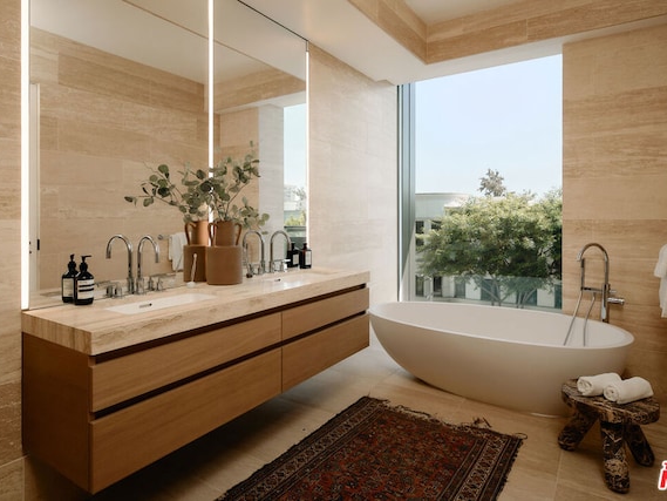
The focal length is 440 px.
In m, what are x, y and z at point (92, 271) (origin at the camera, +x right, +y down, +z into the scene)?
(-1.08, 0.09, 1.98)

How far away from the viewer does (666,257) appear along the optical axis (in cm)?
250

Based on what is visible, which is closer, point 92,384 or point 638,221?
point 92,384

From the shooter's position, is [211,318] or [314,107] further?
[314,107]

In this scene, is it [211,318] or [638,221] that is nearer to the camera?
[211,318]

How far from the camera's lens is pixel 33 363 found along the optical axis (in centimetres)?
165

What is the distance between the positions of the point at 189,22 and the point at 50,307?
5.51ft

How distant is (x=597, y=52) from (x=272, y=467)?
3.50 metres

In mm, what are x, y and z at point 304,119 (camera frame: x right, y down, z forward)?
(-217, -979, 3289)

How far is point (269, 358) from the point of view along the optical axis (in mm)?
2126

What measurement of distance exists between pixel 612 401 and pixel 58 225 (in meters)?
2.59

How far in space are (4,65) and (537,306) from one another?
392 centimetres

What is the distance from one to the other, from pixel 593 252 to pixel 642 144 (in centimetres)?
81

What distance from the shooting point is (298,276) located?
2.80 m

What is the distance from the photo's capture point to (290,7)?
281cm

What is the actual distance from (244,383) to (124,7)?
1854 mm

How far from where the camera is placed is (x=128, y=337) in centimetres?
151

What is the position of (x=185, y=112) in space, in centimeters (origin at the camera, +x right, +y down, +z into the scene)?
(-81, -76, 242)

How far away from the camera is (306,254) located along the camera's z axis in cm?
315

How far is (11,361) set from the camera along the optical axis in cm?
167

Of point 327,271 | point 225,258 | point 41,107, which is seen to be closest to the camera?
point 41,107

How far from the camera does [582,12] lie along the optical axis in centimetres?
308

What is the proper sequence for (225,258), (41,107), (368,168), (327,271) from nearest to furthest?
1. (41,107)
2. (225,258)
3. (327,271)
4. (368,168)
